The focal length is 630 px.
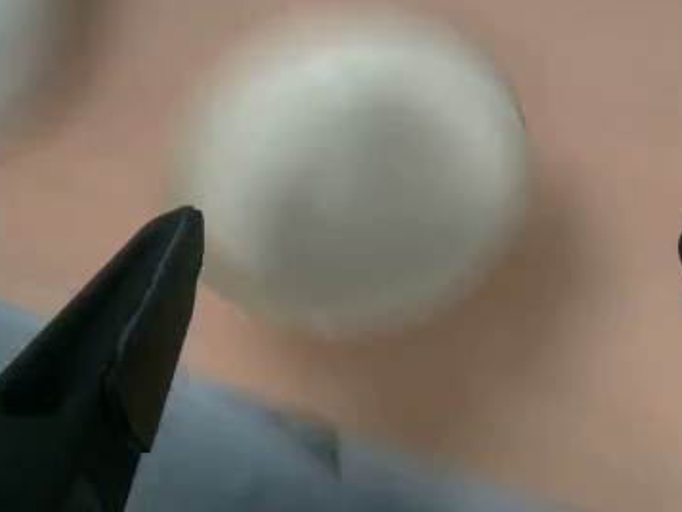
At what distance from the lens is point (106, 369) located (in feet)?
0.28

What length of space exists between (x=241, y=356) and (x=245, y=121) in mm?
105

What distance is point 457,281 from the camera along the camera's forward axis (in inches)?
8.84

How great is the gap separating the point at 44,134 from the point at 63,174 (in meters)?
0.03

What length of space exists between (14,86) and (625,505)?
31.2 centimetres

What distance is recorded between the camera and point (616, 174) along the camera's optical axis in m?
0.23

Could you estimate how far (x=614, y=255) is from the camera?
218mm

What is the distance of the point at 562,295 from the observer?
215 mm

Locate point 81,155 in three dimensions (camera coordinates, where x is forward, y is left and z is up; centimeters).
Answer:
(28.2, 11.1, 4.4)

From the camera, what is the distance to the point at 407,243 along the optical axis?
9.27 inches

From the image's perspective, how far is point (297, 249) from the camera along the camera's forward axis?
9.54 inches

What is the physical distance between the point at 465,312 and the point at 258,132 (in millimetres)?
118

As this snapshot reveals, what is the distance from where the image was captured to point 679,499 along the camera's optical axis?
181 mm

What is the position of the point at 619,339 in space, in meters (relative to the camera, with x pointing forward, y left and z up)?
(0.205, -0.095, -0.028)

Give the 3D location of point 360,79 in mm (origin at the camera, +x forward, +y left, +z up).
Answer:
(272, -9, 77)

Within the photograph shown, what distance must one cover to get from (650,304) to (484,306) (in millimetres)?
57

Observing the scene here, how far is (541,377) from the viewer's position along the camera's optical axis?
204 mm
